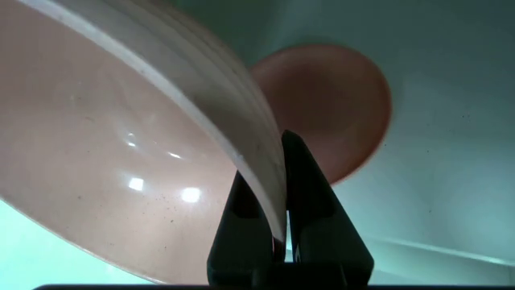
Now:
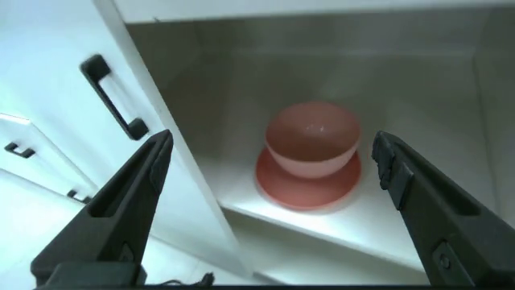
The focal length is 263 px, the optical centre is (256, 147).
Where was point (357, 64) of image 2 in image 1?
out of view
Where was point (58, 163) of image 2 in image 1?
out of view
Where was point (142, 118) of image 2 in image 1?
out of view
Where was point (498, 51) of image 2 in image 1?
out of view
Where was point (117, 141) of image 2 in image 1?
out of view
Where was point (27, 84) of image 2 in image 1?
out of view
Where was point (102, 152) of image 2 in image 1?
out of view
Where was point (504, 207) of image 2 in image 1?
out of view
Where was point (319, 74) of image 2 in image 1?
out of view
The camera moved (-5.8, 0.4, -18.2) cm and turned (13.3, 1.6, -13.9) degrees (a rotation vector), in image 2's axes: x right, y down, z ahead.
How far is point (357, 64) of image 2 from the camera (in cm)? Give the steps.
Same point in image 1: out of view, so can't triangulate
Estimated depth: about 57.4 cm
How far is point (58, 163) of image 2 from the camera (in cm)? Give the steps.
Same point in image 1: out of view, so can't triangulate
Estimated depth: about 59.4 cm
